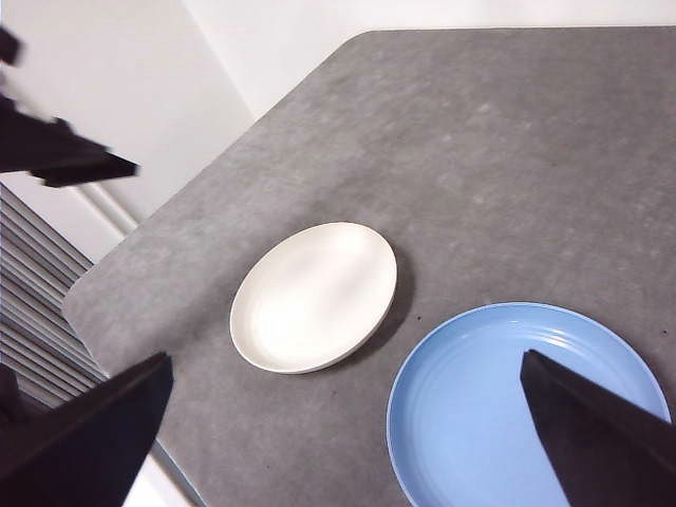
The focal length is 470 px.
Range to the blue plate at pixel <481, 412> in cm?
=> 38.5 cm
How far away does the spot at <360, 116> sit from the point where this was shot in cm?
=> 75.9 cm
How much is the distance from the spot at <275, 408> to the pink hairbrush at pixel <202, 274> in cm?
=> I don't see the pink hairbrush anywhere in the frame.
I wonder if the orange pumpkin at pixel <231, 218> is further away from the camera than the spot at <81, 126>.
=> I'd need a view that shows the orange pumpkin, and this one doesn't.
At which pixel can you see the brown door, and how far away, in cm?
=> I'd need a view that shows the brown door, and this one doesn't.
